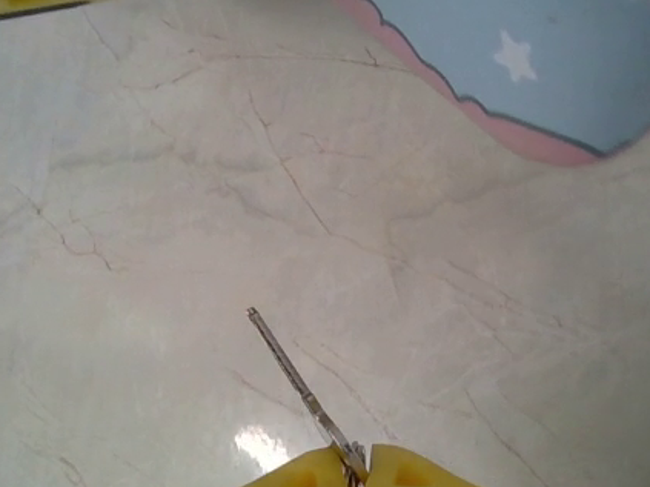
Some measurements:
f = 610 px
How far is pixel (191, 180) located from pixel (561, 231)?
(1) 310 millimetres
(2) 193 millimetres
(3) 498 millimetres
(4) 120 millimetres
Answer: 4
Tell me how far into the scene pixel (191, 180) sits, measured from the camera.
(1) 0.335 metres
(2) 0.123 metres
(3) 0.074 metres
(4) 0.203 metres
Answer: 4
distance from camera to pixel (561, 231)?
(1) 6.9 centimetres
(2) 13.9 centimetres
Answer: 2
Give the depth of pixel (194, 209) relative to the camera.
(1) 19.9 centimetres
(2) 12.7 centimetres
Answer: 1
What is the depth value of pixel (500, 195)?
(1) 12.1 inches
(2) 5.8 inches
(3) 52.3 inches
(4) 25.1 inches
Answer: 2
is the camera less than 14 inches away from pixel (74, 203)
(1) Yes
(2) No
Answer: 1
